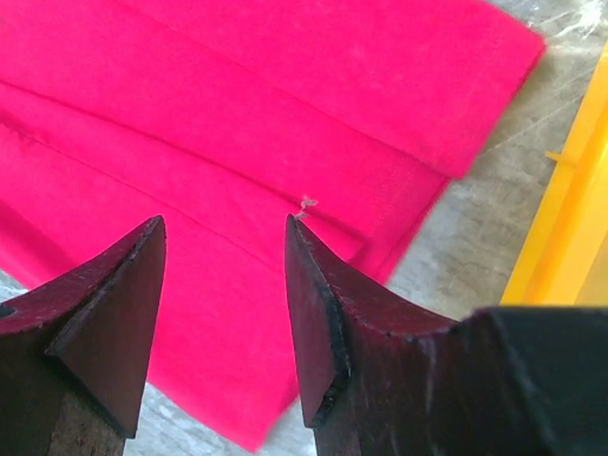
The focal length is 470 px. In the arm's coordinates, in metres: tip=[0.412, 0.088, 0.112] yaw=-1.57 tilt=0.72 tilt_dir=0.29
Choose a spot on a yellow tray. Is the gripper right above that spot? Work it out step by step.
Yellow tray: pixel (561, 233)
Where the gripper would land: (275, 174)
Offset right in the picture ≈ 0.112 m
Offset up in the picture ≈ -0.006 m
Picture right, in the arm's axes = (cos(yaw), sin(yaw)) = (cos(-1.57), sin(-1.57)) = (0.001, -1.000)
Picture up, in the arm's axes = (-sin(yaw), cos(yaw)) = (1.000, 0.001)
Move = offset right · picture right + offset up · picture up = 0.112 · (0.001, -1.000) + (-0.006) · (1.000, 0.001) = (-0.006, -0.112) m
Goal = tip + move = (0.412, 0.088) + (-0.006, -0.112) = (0.406, -0.024) m
Length of the move = √((-0.006)² + (-0.112)²) = 0.112 m
Lined up (within 0.02 m)? 0.112 ≥ 0.02, so no
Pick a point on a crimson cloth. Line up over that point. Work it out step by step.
Crimson cloth: pixel (207, 67)
Where the gripper would land: (275, 174)
Offset right in the picture ≈ -0.036 m
Offset up in the picture ≈ 0.053 m
Picture right, in the arm's axes = (cos(yaw), sin(yaw)) = (cos(-1.57), sin(-1.57)) = (0.001, -1.000)
Picture up, in the arm's axes = (-sin(yaw), cos(yaw)) = (1.000, 0.001)
Move = offset right · picture right + offset up · picture up = -0.036 · (0.001, -1.000) + 0.053 · (1.000, 0.001) = (0.053, 0.036) m
Goal = tip + move = (0.412, 0.088) + (0.053, 0.036) = (0.465, 0.124) m
Length of the move = √(0.053² + 0.036²) = 0.064 m
Lined up to begin with (within 0.02 m)? 0.064 ≥ 0.02, so no
